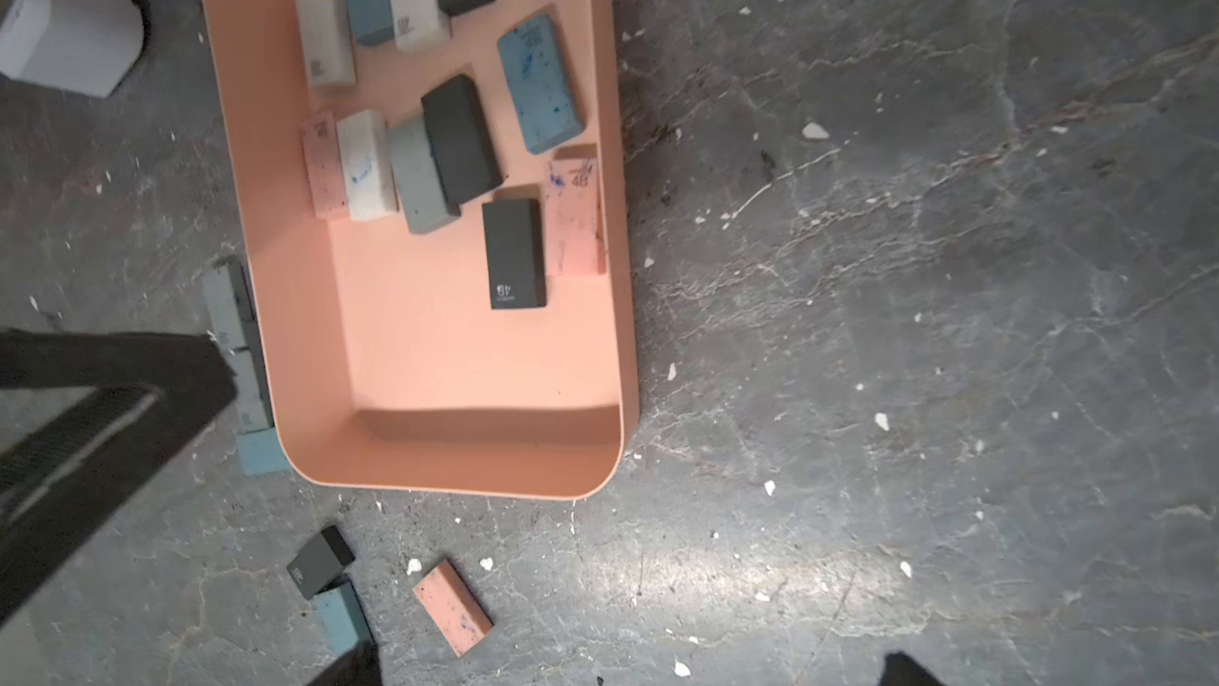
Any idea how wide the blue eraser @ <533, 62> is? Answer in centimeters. 2.6
